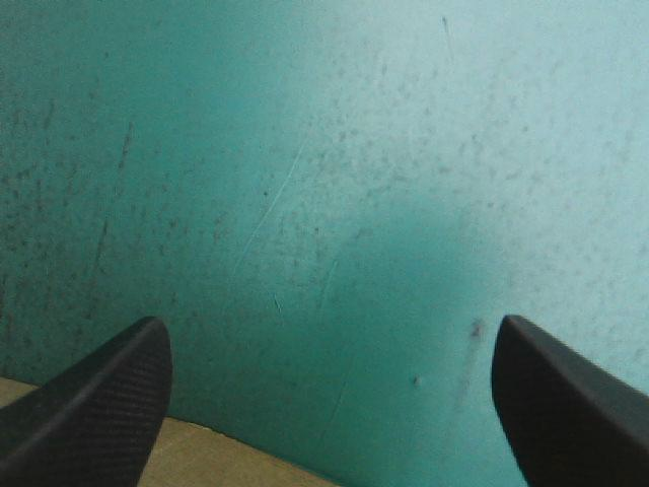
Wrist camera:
Operator: What horizontal-and-vertical displacement aligns the gripper with the teal-green cover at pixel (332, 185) (cm)?
Robot: right: 0.2, then up: 0.3
Operator: With 30cm more along my pointing direction, would I still be short of the teal-green cover?
Robot: No
